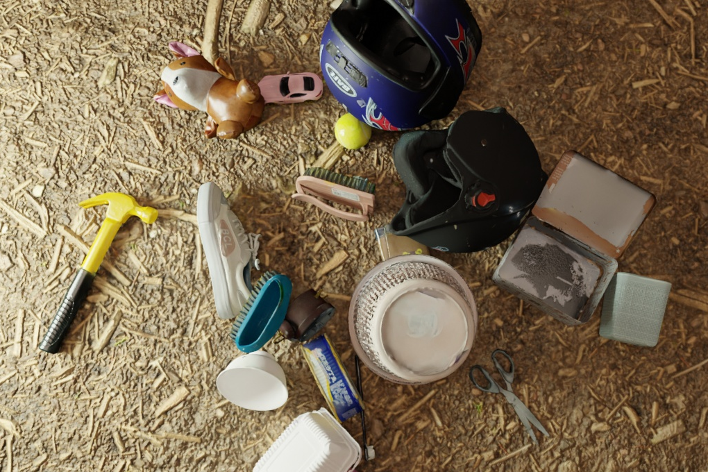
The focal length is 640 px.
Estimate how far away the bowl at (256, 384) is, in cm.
106.7
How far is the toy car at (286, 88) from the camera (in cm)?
117.0
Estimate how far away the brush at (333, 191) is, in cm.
112.5
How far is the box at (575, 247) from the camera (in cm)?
109.6
